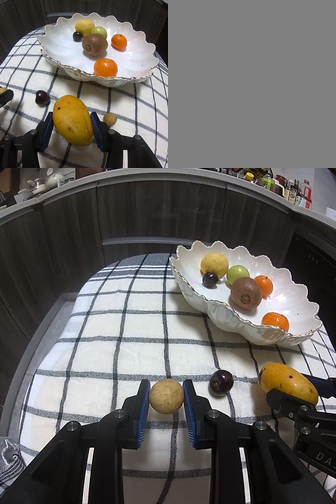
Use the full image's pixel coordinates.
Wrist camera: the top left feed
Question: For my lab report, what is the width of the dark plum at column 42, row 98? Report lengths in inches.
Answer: 1.0 in.

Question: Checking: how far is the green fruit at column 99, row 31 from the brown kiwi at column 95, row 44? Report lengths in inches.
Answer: 2.7 in.

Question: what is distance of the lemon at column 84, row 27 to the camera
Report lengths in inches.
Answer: 8.5 in.

